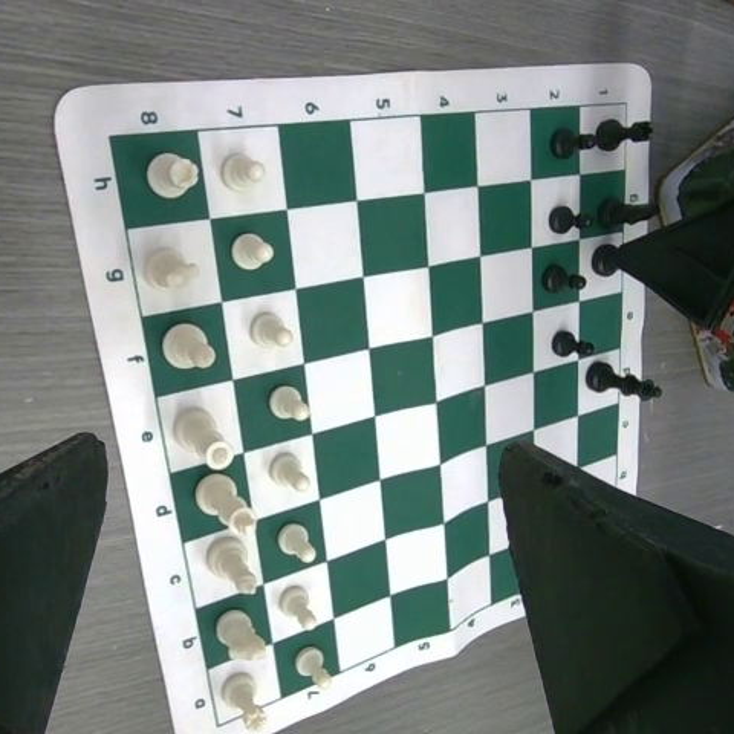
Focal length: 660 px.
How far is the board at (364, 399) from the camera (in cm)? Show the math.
Physical span ≈ 33.3 cm
Edge pixels: (351, 77), (377, 683)
Span in the image = √((377 - 351)² + (683 - 77)²) = 607 px
Distance from the camera = focal length × physical span / span in the image = 660 × 33.3 / 607 = 36.2 cm
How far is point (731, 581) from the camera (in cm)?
6.8
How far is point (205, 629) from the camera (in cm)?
33.2
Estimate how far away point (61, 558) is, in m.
0.12
